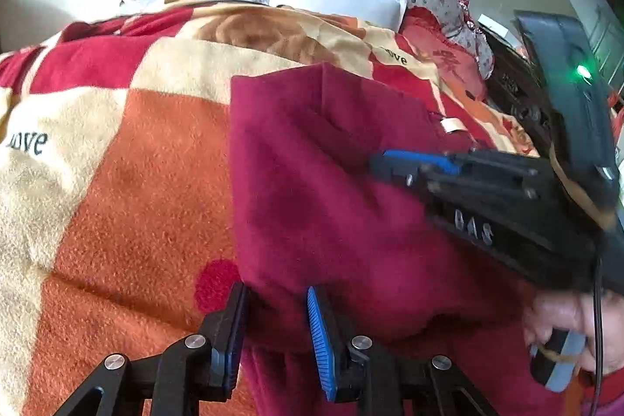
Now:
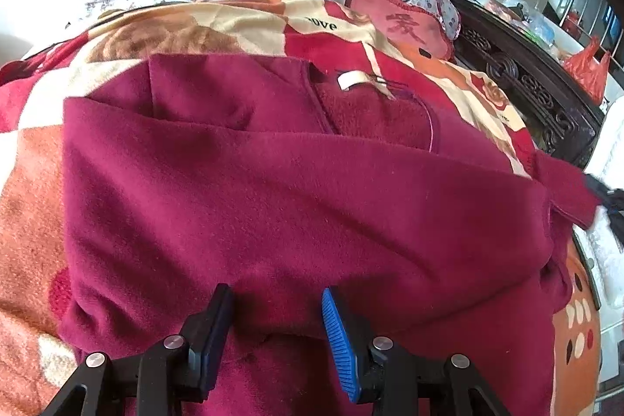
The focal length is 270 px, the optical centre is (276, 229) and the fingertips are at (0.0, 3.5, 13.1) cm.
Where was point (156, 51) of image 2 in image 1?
[270, 50]
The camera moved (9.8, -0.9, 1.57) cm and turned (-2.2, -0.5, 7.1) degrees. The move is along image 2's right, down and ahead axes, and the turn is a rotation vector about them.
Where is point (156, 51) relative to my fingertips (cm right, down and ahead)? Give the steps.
In image 1: (270, 50)
Lens distortion: too large to triangulate
Depth by eye ~ 21.5 cm
Right of the camera ~ -12.5 cm
Down from the camera ~ -18.6 cm
Offset = (right, down, depth) - fingertips = (-12.5, -18.6, 21.5) - (0.0, 3.5, 13.1) = (-12.5, -22.1, 8.4) cm
Is that point where the fingertips would close? no
